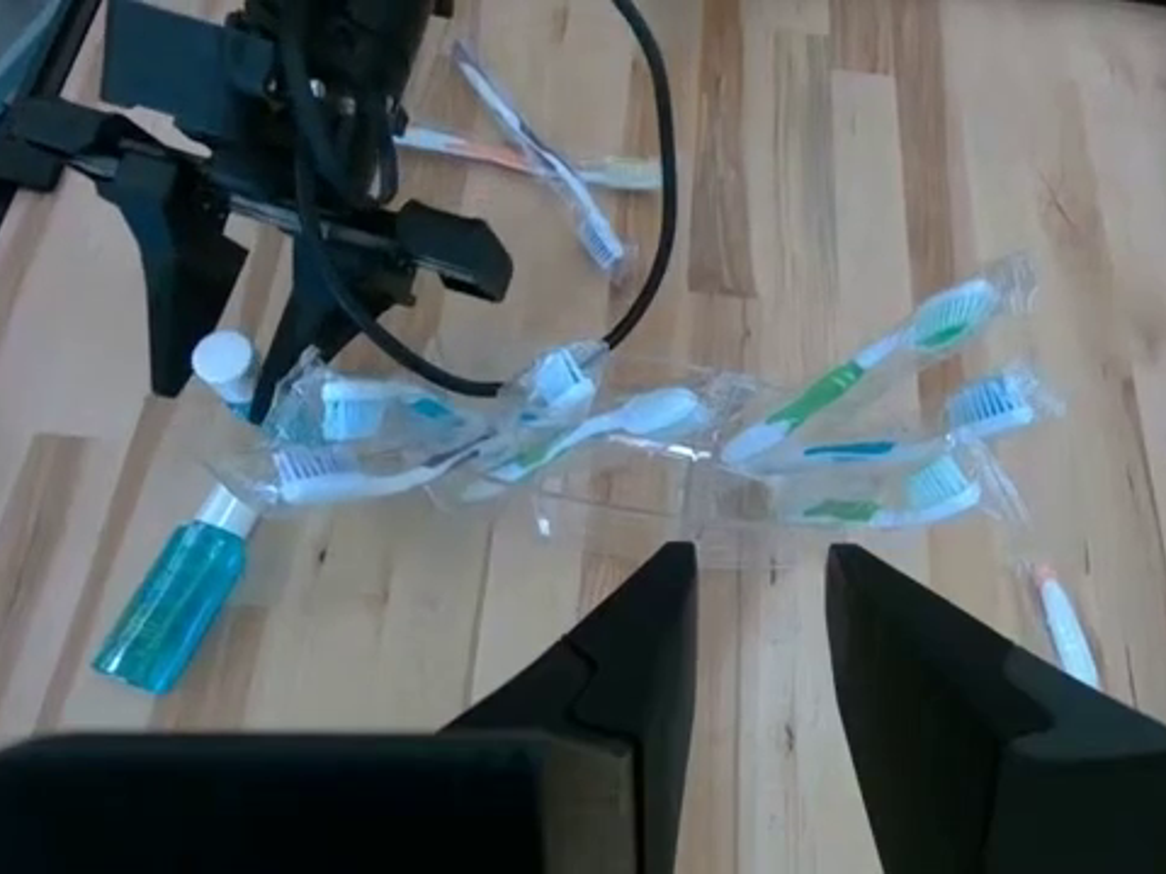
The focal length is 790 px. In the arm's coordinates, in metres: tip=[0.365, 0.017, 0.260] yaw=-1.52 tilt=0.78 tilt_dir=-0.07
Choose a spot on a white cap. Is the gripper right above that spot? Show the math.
White cap: pixel (227, 367)
Where the gripper would land: (638, 721)
Gap right in the picture ≈ -0.166 m
Gap up in the picture ≈ 0.118 m
Picture right, in the arm's axes = (cos(yaw), sin(yaw)) = (cos(-1.52), sin(-1.52)) = (0.051, -0.999)
Picture up, in the arm's axes = (-sin(yaw), cos(yaw)) = (0.999, 0.051)
Move = gap right · picture right + gap up · picture up = -0.166 · (0.051, -0.999) + 0.118 · (0.999, 0.051) = (0.109, 0.172) m
New position = tip + move = (0.365, 0.017) + (0.109, 0.172) = (0.474, 0.189) m
Length of the move = √(0.109² + 0.172²) = 0.204 m
Lined up (within 0.02 m)? 0.204 ≥ 0.02, so no
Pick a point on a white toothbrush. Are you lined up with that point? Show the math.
White toothbrush: pixel (669, 409)
Where the gripper would land: (638, 721)
Gap right in the picture ≈ -0.004 m
Gap up in the picture ≈ 0.077 m
Picture right, in the arm's axes = (cos(yaw), sin(yaw)) = (cos(-1.52), sin(-1.52)) = (0.051, -0.999)
Picture up, in the arm's axes = (-sin(yaw), cos(yaw)) = (0.999, 0.051)
Move = gap right · picture right + gap up · picture up = -0.004 · (0.051, -0.999) + 0.077 · (0.999, 0.051) = (0.077, 0.008) m
New position = tip + move = (0.365, 0.017) + (0.077, 0.008) = (0.442, 0.025) m
Length of the move = √(0.077² + 0.008²) = 0.077 m
Lined up (within 0.02 m)? 0.077 ≥ 0.02, so no
